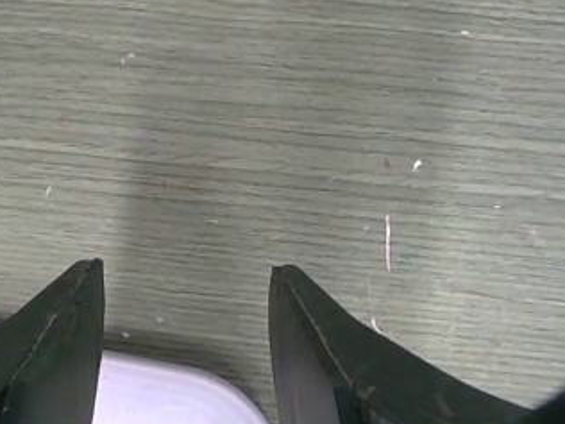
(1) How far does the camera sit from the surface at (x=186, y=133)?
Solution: Somewhere near 21 cm.
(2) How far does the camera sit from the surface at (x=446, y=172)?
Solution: Somewhere near 22 cm.
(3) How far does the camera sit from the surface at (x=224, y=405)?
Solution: Somewhere near 22 cm.
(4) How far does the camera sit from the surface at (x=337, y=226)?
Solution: Somewhere near 22 cm.
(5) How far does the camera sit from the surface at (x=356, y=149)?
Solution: Somewhere near 22 cm.
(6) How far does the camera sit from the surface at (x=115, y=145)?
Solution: Somewhere near 21 cm.
